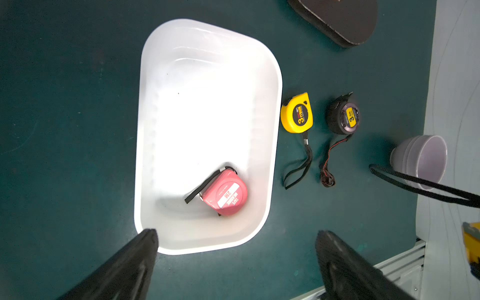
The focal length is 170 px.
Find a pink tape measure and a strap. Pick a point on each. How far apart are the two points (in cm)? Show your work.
Pink tape measure: pixel (225, 194), depth ≈ 25.1 cm
Strap: pixel (217, 172), depth ≈ 25.9 cm
Gap in the image plane ≈ 3.2 cm
Depth gap = 25.9 − 25.1 = 0.8 cm
Total distance = √(gap in the image plane² + depth gap²) = √(3.2² + 0.8²) = 3.3 cm
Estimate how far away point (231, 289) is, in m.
0.296
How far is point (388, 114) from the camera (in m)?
0.386
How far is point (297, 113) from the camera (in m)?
0.273
